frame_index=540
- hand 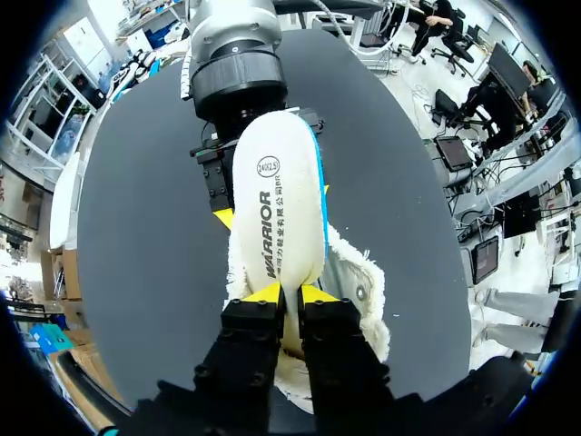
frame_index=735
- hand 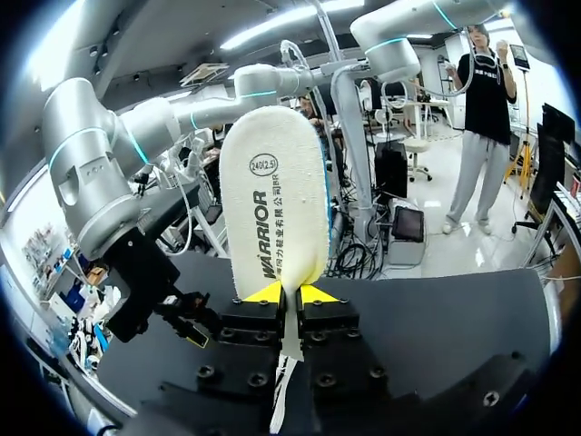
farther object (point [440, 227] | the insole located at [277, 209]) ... point [440, 227]
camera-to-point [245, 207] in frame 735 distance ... 9.6 centimetres
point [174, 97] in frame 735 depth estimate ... 396.5 centimetres
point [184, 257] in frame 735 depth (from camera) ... 60.9 centimetres
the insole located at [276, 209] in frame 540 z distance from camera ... 9.1 centimetres
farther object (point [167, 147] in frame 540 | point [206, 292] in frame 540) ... point [167, 147] in frame 540
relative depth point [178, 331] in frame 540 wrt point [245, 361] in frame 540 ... 12.6 centimetres
